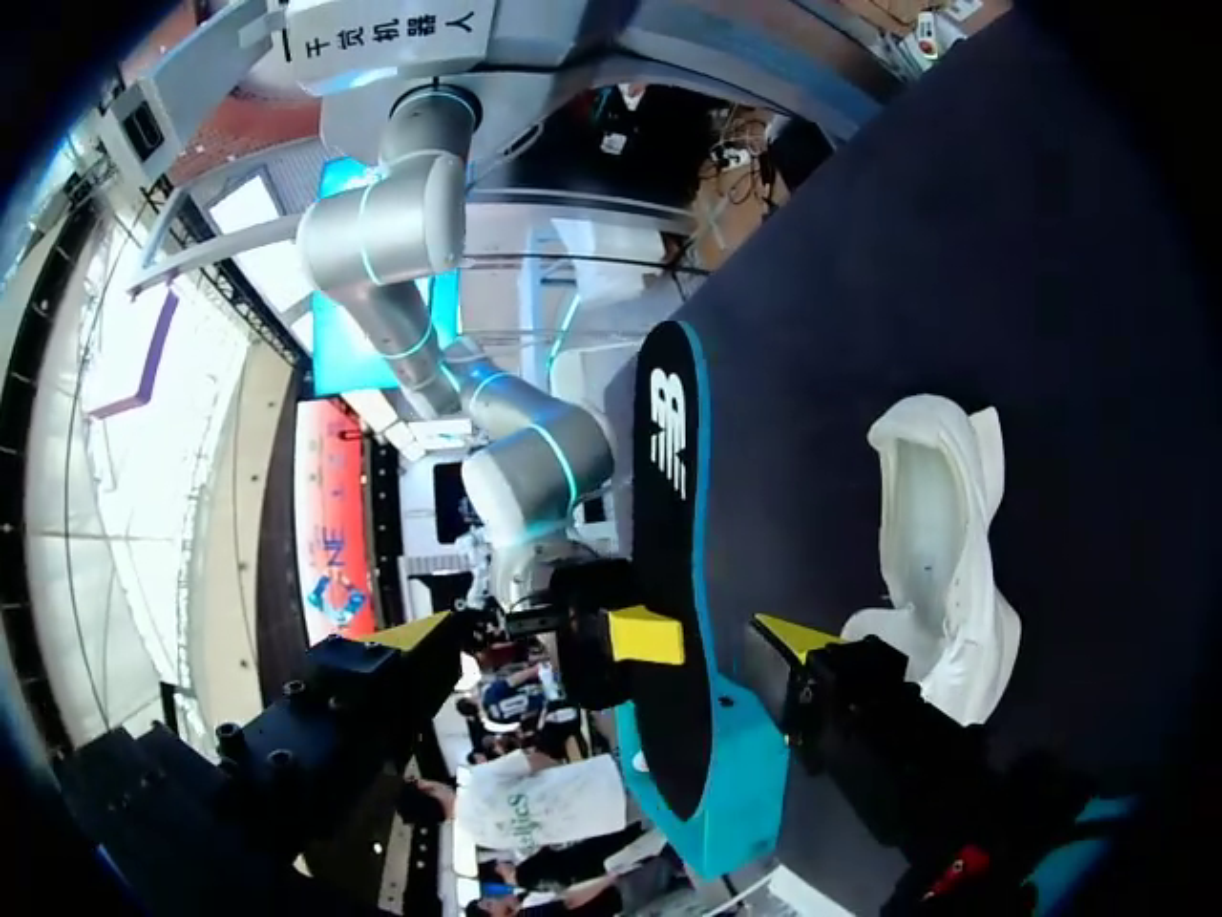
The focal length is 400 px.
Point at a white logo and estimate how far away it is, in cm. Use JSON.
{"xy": [669, 400], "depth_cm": 17.6}
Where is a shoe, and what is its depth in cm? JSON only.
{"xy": [930, 526], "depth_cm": 24.3}
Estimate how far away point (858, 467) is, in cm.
35.4
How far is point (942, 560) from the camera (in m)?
0.23
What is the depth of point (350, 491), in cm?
579.9
